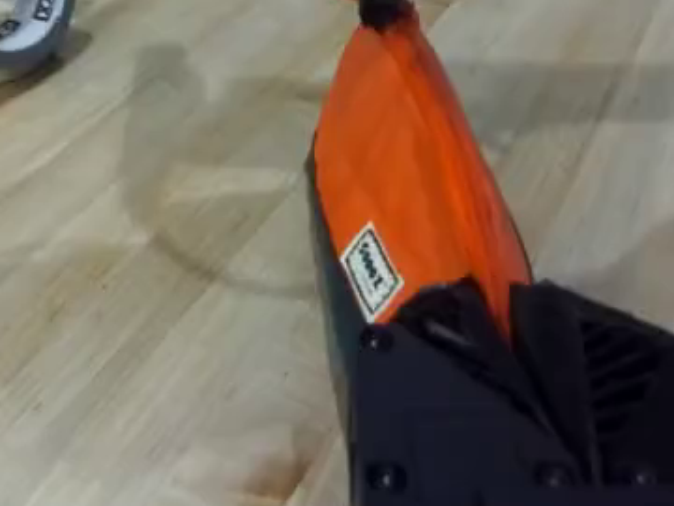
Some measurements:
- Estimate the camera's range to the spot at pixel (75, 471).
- Roughly 27.8 cm
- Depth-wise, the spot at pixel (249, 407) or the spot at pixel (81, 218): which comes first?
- The spot at pixel (249, 407)
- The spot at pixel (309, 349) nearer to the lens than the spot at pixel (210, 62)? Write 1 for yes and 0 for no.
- 1
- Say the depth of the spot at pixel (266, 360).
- Roughly 31.2 cm
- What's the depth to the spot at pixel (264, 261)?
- Roughly 35.0 cm
